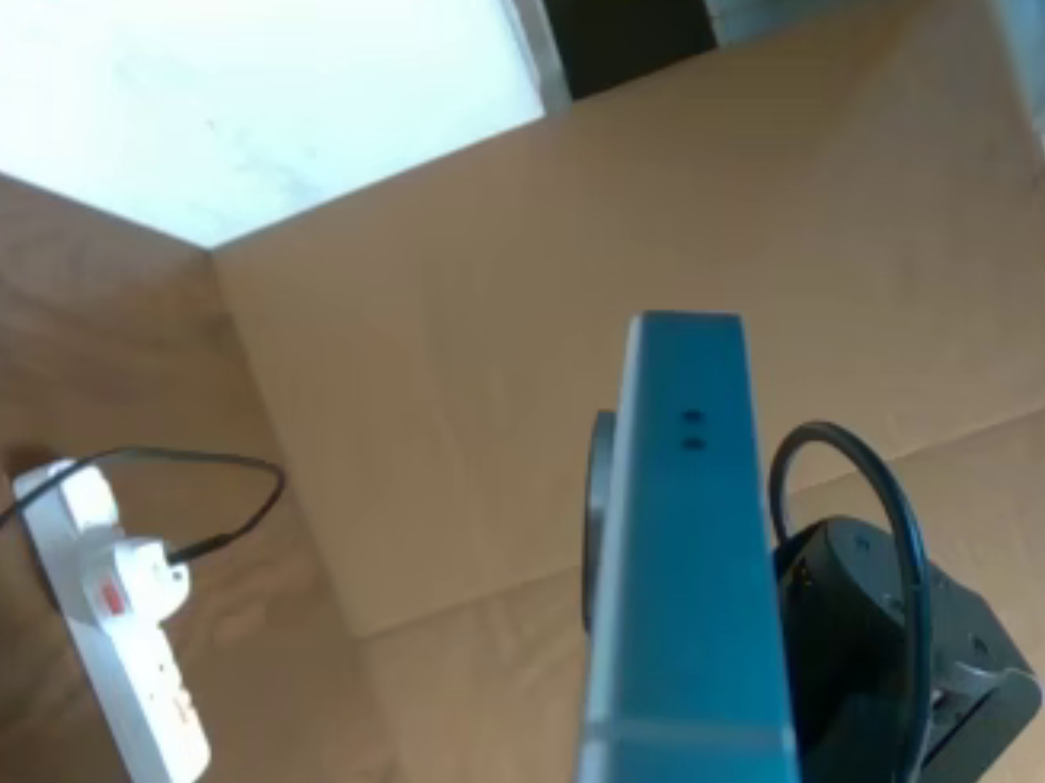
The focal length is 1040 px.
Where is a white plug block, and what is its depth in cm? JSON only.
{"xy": [116, 580], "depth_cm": 58.4}
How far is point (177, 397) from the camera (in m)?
0.844
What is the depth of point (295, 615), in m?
0.940
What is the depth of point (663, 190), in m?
0.972
